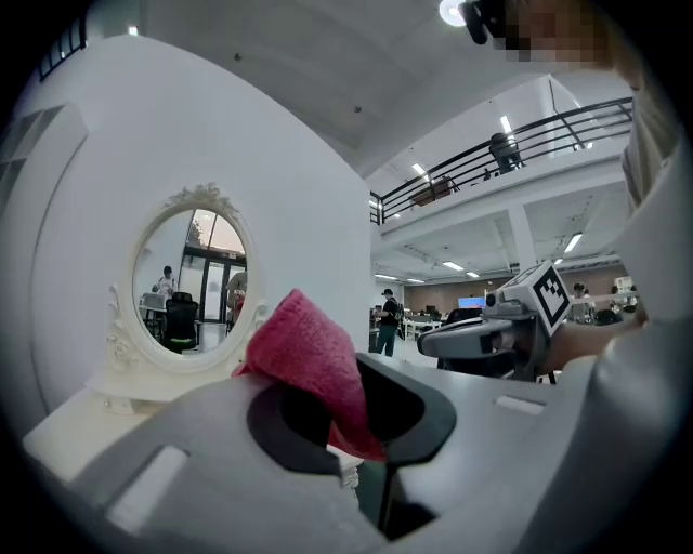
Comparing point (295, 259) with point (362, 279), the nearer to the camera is point (295, 259).
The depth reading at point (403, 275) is 547.0 cm.
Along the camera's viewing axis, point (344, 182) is 108.6 cm out.
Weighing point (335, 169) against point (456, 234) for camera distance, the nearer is point (335, 169).
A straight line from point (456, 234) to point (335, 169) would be 302.7 cm long.
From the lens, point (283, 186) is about 78.5 cm away.
